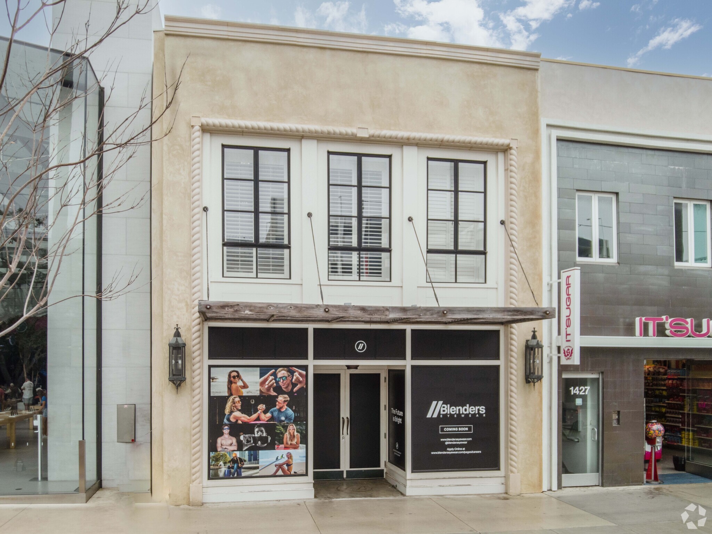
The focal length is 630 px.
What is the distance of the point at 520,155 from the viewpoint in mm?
11883

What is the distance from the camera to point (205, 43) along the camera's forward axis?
10.8 metres

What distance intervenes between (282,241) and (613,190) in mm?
6635

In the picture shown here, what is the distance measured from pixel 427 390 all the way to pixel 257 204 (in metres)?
4.50

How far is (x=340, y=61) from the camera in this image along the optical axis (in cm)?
1130

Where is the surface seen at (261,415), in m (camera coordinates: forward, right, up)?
(10.63, -1.61, -2.52)

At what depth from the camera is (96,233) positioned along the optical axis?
1128 centimetres

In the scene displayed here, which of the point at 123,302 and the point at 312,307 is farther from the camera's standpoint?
the point at 123,302

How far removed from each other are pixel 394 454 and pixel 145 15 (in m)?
9.62

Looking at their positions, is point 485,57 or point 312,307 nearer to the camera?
point 312,307

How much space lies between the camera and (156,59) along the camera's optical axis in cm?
1060

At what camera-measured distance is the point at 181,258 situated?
34.3 ft

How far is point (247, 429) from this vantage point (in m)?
10.6

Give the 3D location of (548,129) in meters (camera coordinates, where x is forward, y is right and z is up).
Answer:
(12.20, 3.74, 2.68)

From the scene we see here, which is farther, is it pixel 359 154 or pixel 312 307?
pixel 359 154

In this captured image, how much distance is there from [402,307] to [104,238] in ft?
18.7

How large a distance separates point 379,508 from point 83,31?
1020cm

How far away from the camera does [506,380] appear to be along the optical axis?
11.6 metres

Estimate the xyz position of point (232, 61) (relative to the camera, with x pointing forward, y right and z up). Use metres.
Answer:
(10.87, -2.15, 3.56)

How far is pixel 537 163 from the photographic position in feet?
39.2

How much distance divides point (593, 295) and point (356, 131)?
556 cm
